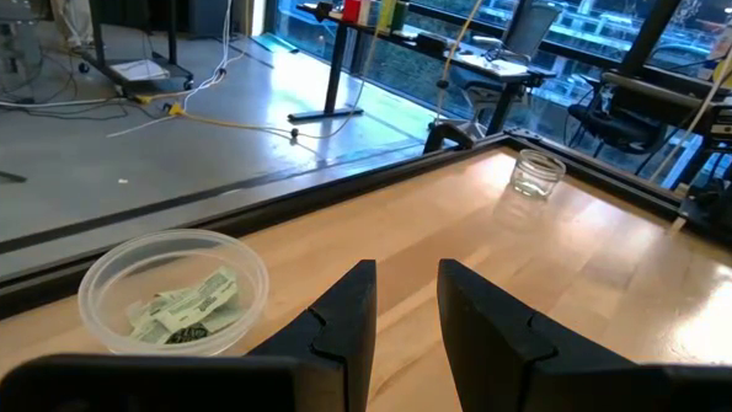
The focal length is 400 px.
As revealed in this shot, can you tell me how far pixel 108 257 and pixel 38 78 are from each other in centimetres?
329.3

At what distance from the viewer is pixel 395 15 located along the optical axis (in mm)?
2241

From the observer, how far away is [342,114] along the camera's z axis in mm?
3283

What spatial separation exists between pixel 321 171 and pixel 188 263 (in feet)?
6.959

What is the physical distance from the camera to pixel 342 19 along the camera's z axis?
2414 mm

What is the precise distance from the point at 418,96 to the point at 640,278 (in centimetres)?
357.3

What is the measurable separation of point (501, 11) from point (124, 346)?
12.328 feet

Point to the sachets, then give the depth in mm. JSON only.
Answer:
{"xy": [190, 308], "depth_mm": 267}

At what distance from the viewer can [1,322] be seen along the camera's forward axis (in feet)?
0.835

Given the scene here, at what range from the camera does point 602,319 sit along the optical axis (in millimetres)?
398

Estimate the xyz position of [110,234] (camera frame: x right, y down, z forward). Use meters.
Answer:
(-1.024, 0.113, 1.562)

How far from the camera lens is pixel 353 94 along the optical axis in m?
3.754

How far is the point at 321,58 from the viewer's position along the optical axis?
451.3 centimetres

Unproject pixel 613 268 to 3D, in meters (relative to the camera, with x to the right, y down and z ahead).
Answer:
(0.299, 0.076, 0.484)

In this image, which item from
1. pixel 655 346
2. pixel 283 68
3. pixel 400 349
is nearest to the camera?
pixel 400 349

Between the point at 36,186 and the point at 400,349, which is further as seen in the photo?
the point at 36,186

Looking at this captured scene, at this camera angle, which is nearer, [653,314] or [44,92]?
[653,314]

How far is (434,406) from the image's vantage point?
0.910ft
